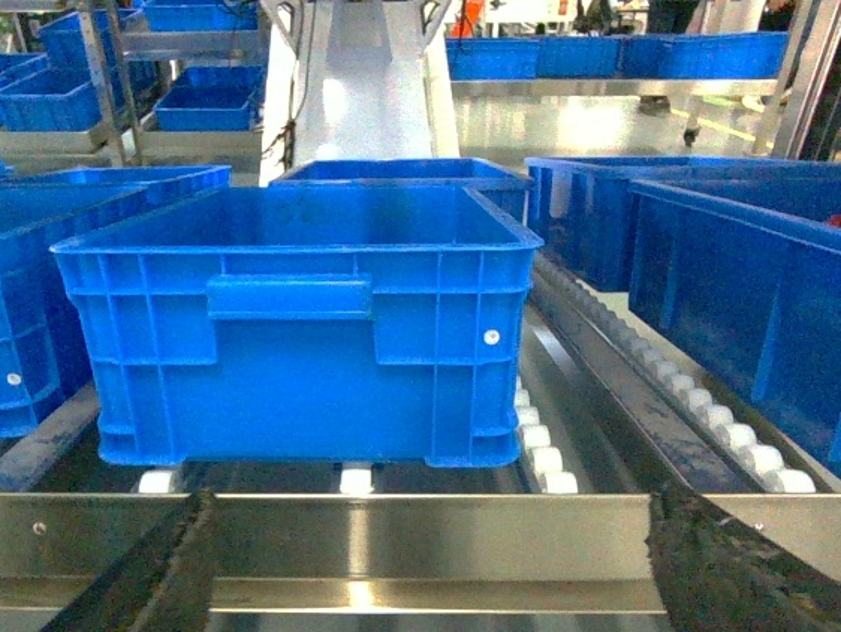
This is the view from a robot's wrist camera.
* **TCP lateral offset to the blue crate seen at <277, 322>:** 7 cm to the left
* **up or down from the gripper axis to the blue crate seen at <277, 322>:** down
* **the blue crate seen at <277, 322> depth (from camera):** 39 cm
